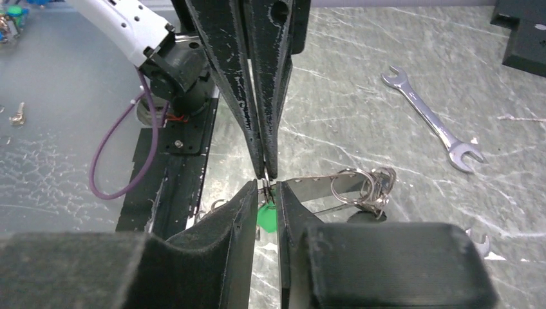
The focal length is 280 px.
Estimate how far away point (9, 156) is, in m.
0.486
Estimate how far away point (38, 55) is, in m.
0.593
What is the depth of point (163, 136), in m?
0.476
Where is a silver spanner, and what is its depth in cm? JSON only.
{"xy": [460, 148], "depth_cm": 43.5}
